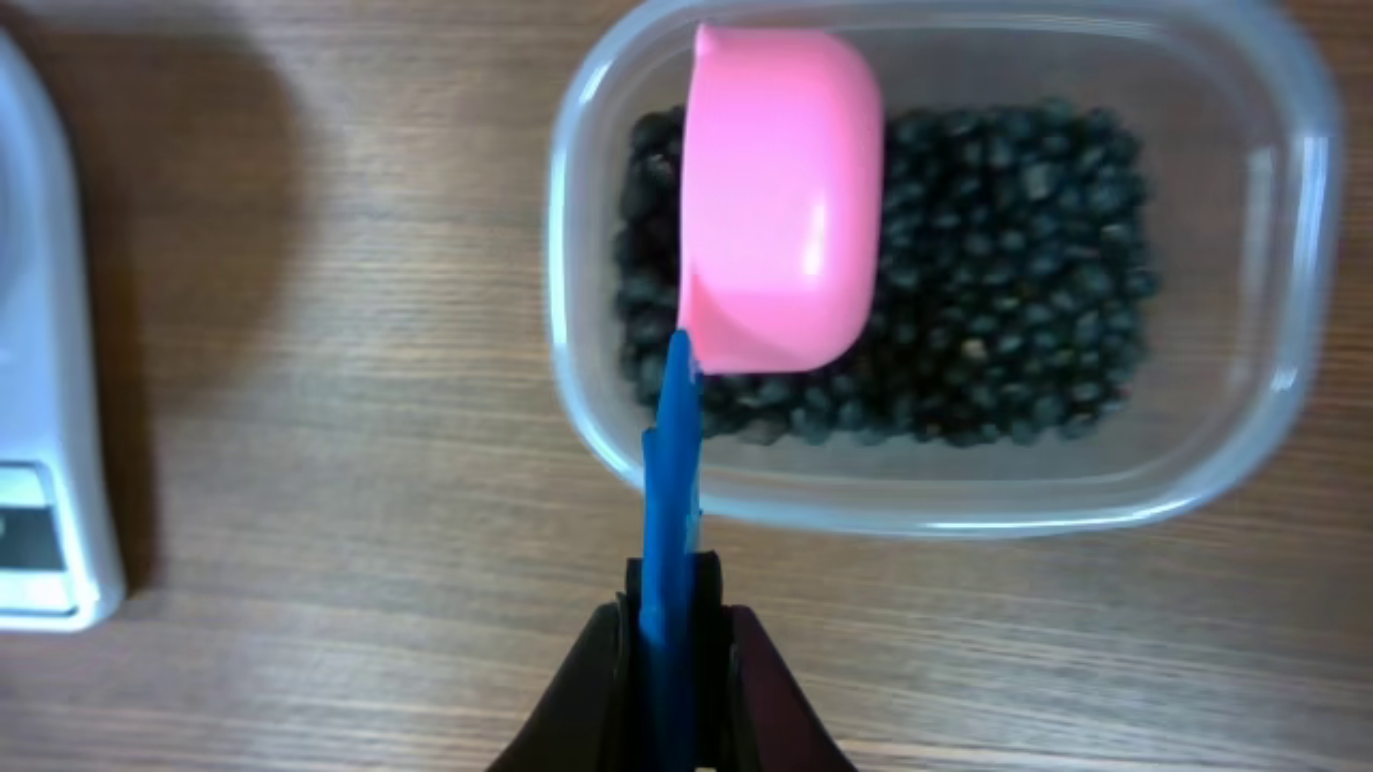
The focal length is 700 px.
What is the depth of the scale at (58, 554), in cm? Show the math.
Physical span ≈ 16.5 cm
Opposite edges: (62, 136), (62, 631)
Span in the image = 631 - 136 = 495 px
Distance = focal length * physical span / span in the image = 700 * 16.5 / 495 = 23.3 cm
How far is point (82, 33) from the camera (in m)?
0.227
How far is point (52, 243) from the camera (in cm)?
21.6
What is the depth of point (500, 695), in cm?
24.4
